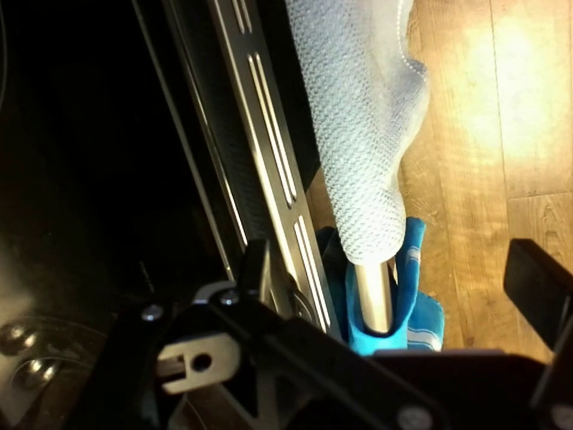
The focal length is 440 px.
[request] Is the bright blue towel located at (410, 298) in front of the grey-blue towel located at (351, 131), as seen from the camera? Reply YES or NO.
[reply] NO
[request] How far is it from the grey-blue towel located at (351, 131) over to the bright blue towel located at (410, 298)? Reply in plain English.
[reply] Straight line: 18.9 centimeters.
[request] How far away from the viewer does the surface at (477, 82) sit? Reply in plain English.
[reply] Roughly 102.7 centimeters from the viewpoint.
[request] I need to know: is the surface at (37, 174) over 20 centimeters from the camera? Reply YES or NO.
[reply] YES
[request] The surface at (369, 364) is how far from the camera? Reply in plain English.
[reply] It's about 8.4 centimeters away.
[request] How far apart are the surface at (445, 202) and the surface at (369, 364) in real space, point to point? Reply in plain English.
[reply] About 116.2 centimeters apart.
